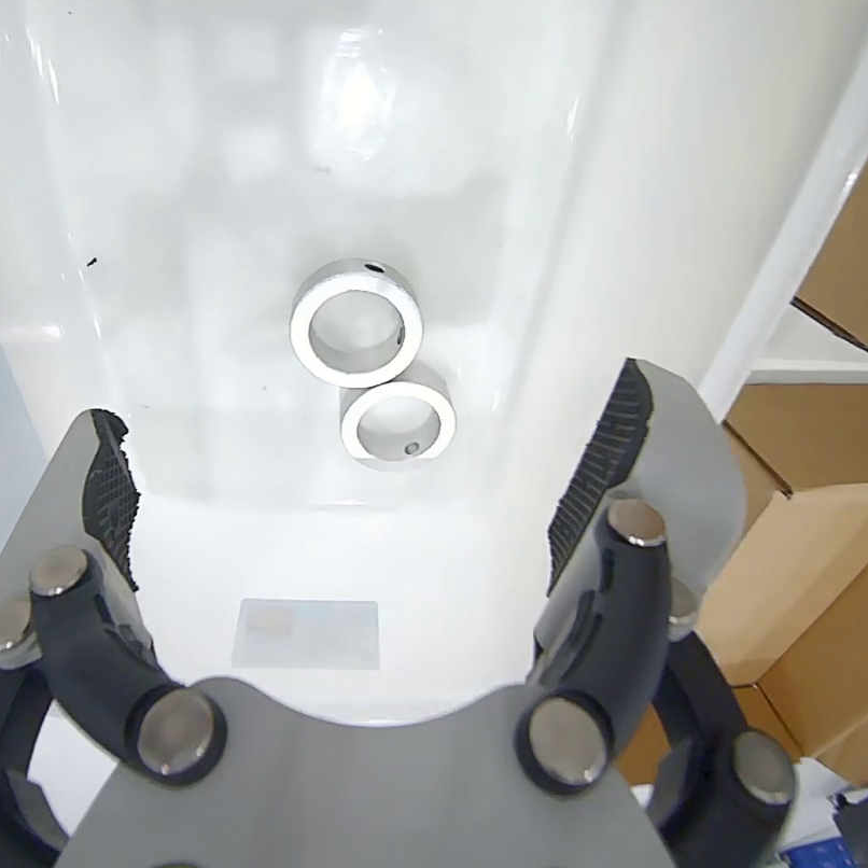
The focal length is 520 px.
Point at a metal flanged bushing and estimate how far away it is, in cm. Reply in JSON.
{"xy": [367, 365], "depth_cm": 21.0}
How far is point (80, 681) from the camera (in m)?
0.065
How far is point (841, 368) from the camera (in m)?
0.234
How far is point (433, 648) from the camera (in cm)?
21.6
